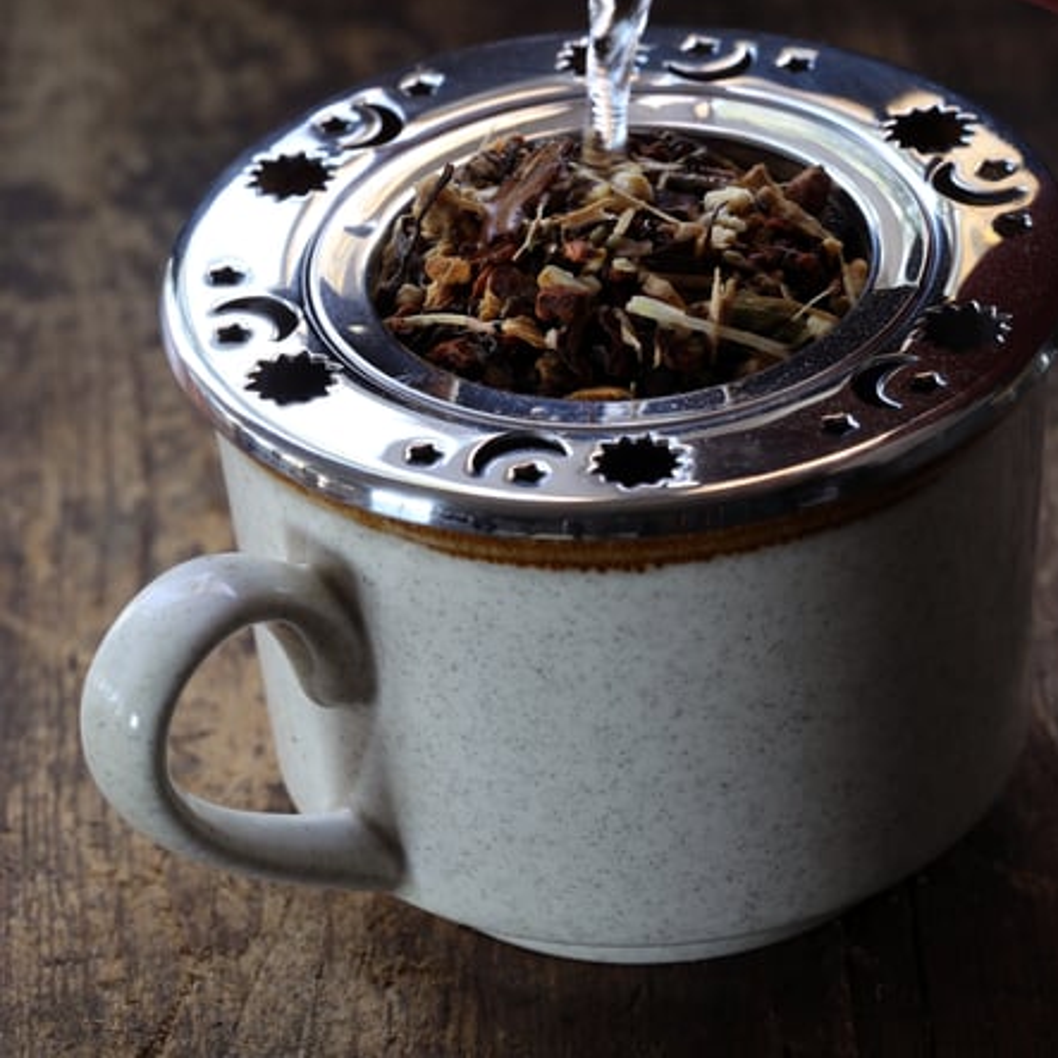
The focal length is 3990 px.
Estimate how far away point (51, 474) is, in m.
0.530
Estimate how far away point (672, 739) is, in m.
0.412
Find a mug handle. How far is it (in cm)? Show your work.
Pixel: (161, 684)
Edge pixels: (168, 571), (297, 880)
Size in the image = sqrt((297 - 168)**2 + (880 - 571)**2) = 335 px
Actual size ~ 3.4 cm
Depth = focal length * actual size / size in the image = 3990 * 3.4 / 335 = 40.5 cm
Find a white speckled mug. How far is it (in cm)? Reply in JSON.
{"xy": [614, 543], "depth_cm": 39.9}
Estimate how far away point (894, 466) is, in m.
0.404
